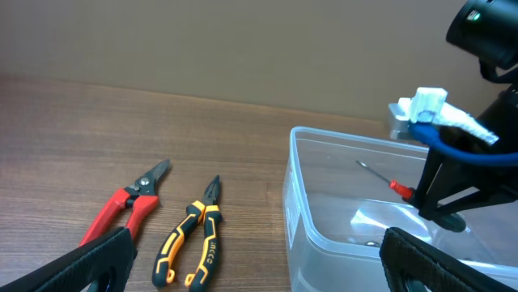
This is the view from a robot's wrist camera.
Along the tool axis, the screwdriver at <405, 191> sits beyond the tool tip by 0.147 m.
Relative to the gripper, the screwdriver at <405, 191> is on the right.
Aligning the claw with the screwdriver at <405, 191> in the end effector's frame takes 0.148 m to the right and 0.085 m down.
